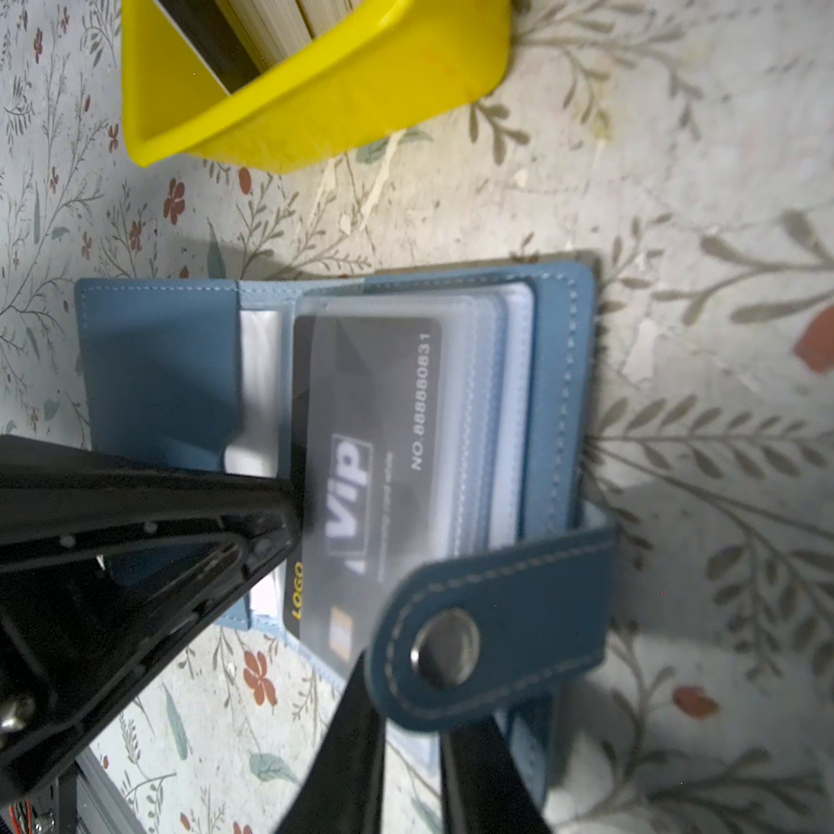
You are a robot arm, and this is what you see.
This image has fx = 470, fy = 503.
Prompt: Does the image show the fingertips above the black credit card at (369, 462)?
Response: No.

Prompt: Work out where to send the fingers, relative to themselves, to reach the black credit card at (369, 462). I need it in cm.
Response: Left: 1.1 cm; up: 3.4 cm; forward: 2.1 cm.

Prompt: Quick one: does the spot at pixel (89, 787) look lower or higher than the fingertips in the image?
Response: Lower.

